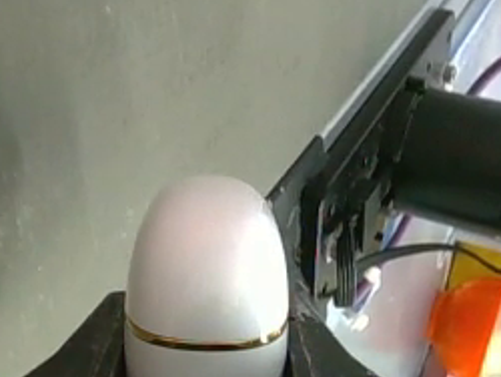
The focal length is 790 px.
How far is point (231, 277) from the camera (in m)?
0.10
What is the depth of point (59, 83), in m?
0.15
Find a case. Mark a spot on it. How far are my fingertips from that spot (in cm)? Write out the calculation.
Where the fingertips would meet: pixel (205, 311), depth ≈ 14.9 cm
Case: pixel (201, 369), depth ≈ 9.8 cm
Forward = object depth - fingertip depth = 9.8 - 14.9 = -5.1 cm
Right of the fingertips ≈ -0.1 cm
Down from the fingertips ≈ 0.1 cm
Total distance = √(forward² + right² + down²) = √((-5.1)² + (-0.1)² + 0.1²) = 5.1 cm
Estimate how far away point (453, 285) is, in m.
0.77
